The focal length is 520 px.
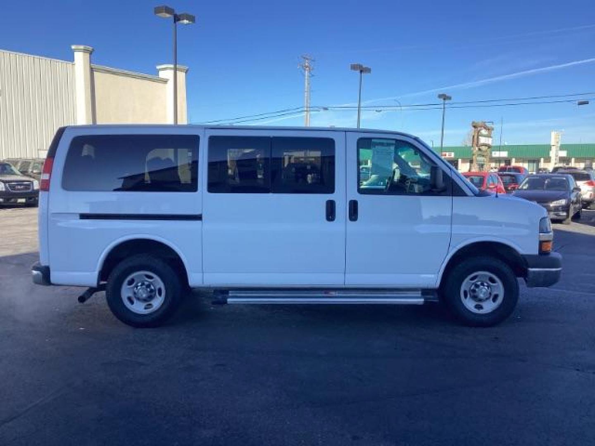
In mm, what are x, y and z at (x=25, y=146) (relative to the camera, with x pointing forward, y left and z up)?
(31953, 16612, 4687)

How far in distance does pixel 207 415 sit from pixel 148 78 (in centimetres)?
3606

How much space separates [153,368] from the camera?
474cm

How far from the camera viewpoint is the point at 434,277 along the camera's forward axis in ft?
19.1

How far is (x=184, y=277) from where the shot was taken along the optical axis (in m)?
5.96

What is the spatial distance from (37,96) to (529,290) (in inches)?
1277

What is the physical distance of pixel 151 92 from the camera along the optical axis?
37.0 meters

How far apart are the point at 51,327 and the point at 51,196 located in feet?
4.92

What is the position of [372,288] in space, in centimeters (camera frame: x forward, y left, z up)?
(585, -84, -74)

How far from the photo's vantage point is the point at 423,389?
4.33m

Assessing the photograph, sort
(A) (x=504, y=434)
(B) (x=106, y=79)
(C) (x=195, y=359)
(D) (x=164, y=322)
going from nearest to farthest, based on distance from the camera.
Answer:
1. (A) (x=504, y=434)
2. (C) (x=195, y=359)
3. (D) (x=164, y=322)
4. (B) (x=106, y=79)

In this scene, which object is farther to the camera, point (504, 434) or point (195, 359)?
point (195, 359)

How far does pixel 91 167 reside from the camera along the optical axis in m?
5.68

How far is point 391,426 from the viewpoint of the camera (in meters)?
3.71

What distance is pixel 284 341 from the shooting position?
5488mm

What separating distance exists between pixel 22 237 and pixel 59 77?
23882mm

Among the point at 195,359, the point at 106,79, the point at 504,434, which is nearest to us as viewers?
the point at 504,434

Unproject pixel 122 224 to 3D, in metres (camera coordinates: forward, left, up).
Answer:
(5.64, 1.88, -0.02)

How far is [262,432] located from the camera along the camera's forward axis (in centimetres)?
362

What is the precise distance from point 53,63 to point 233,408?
34.1m

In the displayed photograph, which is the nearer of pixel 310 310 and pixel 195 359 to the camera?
pixel 195 359

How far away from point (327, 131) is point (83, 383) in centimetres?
349

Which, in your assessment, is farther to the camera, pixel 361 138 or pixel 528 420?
pixel 361 138
